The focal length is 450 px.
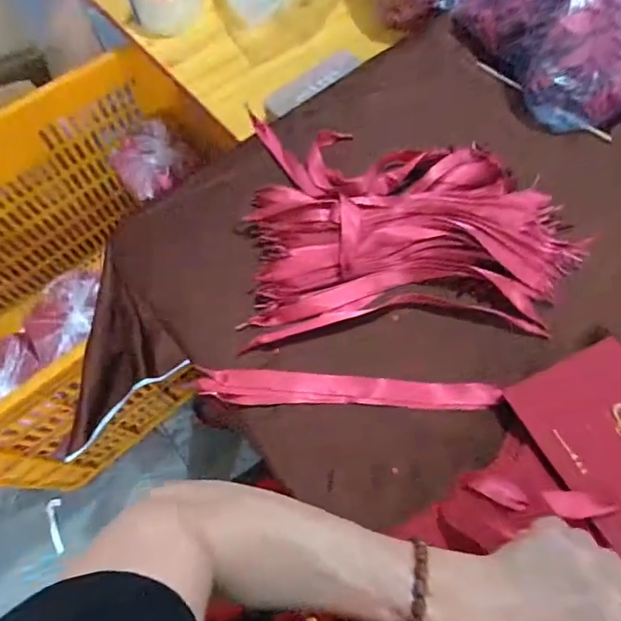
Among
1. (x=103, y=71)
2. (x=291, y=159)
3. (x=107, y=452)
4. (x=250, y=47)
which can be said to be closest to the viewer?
(x=291, y=159)

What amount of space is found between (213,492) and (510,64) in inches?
23.66

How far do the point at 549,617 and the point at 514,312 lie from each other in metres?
0.278

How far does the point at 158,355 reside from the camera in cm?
64.2

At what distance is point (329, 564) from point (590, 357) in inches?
15.19

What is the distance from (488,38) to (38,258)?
3.209 feet

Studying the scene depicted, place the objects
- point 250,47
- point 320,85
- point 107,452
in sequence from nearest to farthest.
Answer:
point 320,85 < point 250,47 < point 107,452

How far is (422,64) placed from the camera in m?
0.721

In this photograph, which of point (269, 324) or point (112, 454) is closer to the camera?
point (269, 324)

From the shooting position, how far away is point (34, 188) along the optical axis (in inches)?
35.21

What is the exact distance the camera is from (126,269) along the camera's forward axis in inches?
21.17

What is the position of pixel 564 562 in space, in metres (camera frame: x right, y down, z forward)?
(0.147, 0.146, 0.261)

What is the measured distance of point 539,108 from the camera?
0.548 meters

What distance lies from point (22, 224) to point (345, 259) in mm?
799

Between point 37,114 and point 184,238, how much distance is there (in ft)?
1.604

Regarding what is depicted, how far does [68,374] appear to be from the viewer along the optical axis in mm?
587

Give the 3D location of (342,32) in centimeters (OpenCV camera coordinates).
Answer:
(5.0, -43.7, 70.6)

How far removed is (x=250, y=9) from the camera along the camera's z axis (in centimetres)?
73.4

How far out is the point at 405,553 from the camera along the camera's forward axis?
0.277 m

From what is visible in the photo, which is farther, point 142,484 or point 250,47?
point 142,484

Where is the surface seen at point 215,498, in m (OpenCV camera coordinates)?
(-0.056, 0.111, 0.266)

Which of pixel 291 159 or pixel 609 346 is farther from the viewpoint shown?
pixel 291 159

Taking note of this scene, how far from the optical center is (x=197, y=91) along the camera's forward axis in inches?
27.18
